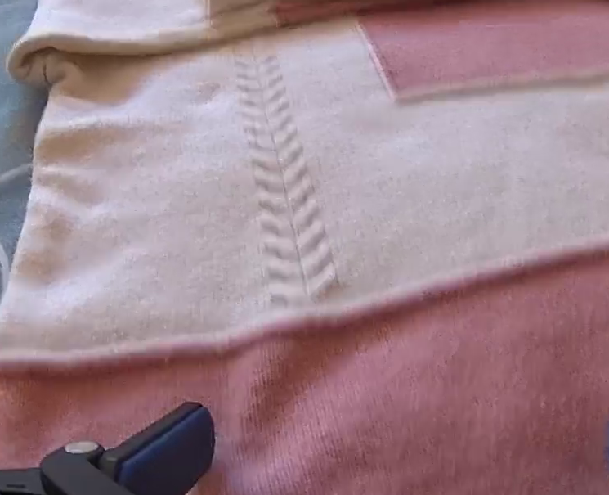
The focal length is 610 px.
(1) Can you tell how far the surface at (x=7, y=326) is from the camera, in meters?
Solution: 0.177 meters
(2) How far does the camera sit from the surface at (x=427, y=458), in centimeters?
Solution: 14.7 centimeters
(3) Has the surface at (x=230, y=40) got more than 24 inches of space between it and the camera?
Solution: no
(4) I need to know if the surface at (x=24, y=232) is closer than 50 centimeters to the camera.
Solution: yes
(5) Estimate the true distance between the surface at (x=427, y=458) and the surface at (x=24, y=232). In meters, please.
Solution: 0.157 meters
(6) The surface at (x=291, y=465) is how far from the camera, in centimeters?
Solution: 15.0 centimeters
